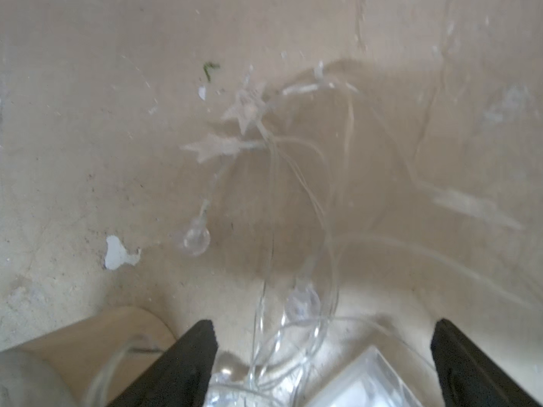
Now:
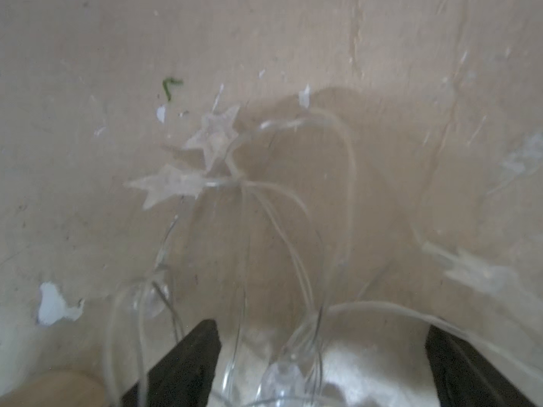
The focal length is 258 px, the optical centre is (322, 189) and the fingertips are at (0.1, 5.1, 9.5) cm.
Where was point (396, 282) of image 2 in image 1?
[397, 218]
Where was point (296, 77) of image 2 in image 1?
[312, 55]
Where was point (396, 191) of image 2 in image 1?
[396, 142]
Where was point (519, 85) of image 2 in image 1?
[497, 49]
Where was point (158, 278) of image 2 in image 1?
[202, 222]
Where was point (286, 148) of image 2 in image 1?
[305, 114]
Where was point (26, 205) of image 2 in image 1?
[95, 174]
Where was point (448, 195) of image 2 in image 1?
[439, 143]
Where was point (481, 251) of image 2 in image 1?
[468, 189]
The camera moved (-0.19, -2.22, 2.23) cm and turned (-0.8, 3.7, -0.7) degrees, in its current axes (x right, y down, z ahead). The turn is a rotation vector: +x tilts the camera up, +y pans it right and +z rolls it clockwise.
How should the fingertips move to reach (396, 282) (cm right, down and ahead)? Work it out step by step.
In image 1: (397, 218)
Lens distortion: small
Corrected for the turn = (397, 218) rotated by (0.8, -3.7, 0.7) degrees = (379, 215)
Parallax in y = 215 - 282 = -67 px
Pixels from centre = 215 - 189 = 26 px
Depth = (focal length · move down - pixels from centre · move ahead) / parallax = (258 · (-2.22) - 26 · 2.23) / (-67) = (-572.76 - 57.98) / (-67) = -630.74 / (-67) = 9.4 cm
Right of the camera ≈ 2.7 cm
Down from the camera ≈ 3.2 cm
From the fingertips = (right, down, depth) - fingertips = (2.7, 3.2, 9.4) - (0.1, 5.1, 9.5) = (2.6, -1.9, -0.1) cm
Between the fingers? maybe
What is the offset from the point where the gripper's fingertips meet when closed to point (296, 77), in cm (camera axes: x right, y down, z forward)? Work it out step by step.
In image 1: (312, 55)
Lens distortion: small, but non-square pixels can throw off triangulation
Estimated depth ≈ 11.1 cm
Right of the camera ≈ -1.1 cm
Down from the camera ≈ -4.5 cm
From the fingertips = (right, down, depth) - fingertips = (-1.1, -4.5, 11.1) - (0.1, 5.1, 9.5) = (-1.2, -9.6, 1.6) cm
Between the fingers? no
